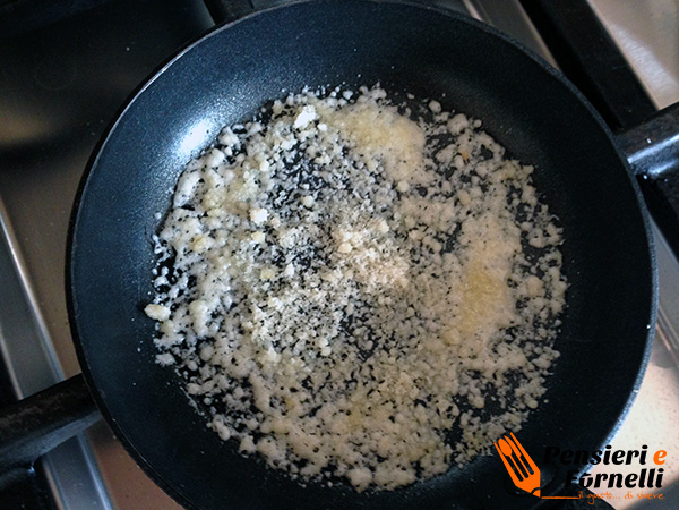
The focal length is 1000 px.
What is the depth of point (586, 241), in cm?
34.8
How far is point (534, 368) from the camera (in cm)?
33.8
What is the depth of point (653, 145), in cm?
33.2
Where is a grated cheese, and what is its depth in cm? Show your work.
Pixel: (360, 288)
Opposite edges: (163, 230), (557, 353)
Apparent span = sqrt((557 - 163)^2 + (353 - 230)^2) = 413 px
Actual span: about 14.0 cm
Distance from the camera = focal length * actual span / apparent span = 1000 * 14.0 / 413 = 33.9 cm
